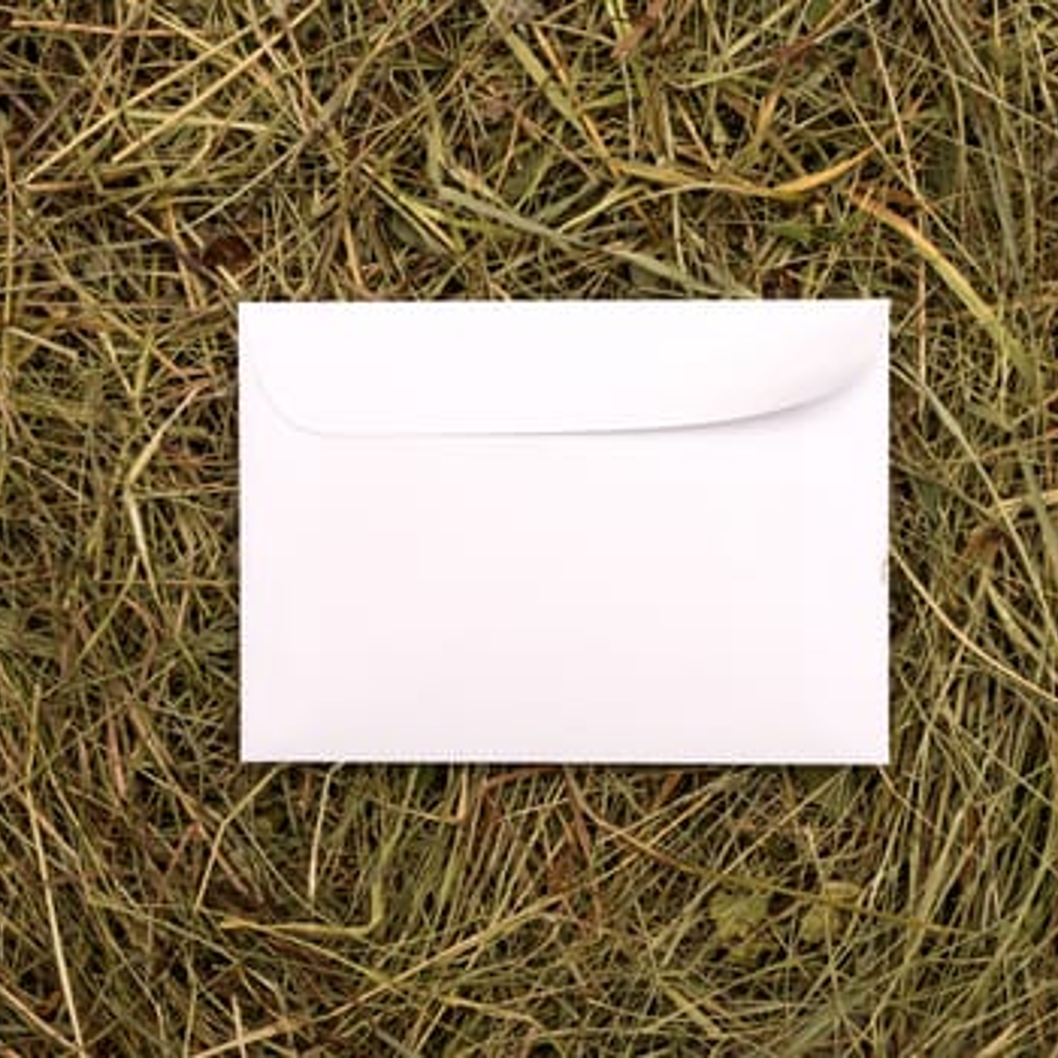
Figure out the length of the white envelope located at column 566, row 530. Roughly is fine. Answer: 6in
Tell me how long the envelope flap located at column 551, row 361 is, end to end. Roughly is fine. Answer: 6in
